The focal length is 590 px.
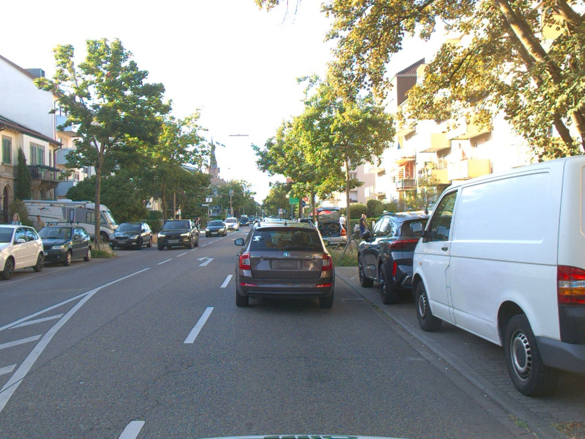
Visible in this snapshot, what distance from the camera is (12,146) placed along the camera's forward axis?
4272 cm

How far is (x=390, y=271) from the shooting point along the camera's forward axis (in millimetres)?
10204

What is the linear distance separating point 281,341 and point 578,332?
3.90 m

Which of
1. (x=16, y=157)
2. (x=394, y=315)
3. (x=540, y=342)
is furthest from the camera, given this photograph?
(x=16, y=157)

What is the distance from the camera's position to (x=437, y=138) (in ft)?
152

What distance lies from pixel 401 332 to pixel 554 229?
3.85m

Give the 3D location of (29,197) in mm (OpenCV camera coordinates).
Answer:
(-19278, -1544, 42899)

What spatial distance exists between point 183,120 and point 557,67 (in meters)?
36.1

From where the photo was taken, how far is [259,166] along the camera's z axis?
52561 mm

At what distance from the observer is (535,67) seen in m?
11.2

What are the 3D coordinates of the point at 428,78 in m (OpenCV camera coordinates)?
(3.51, -3.47, 15.32)

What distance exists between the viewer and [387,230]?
11.2 meters

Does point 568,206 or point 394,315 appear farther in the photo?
point 394,315

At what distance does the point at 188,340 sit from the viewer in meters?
7.49

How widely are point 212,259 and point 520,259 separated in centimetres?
1787

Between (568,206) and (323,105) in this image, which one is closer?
(568,206)

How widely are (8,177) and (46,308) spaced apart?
115 ft

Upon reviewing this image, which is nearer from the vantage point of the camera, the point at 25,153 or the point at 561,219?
the point at 561,219

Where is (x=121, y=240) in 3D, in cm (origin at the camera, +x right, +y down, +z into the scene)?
(-927, 108, 3173)

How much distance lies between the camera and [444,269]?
726cm

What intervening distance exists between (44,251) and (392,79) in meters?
12.3

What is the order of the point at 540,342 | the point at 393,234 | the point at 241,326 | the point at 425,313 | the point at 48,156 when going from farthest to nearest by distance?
the point at 48,156
the point at 393,234
the point at 241,326
the point at 425,313
the point at 540,342

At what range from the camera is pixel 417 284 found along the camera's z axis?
8.56 metres
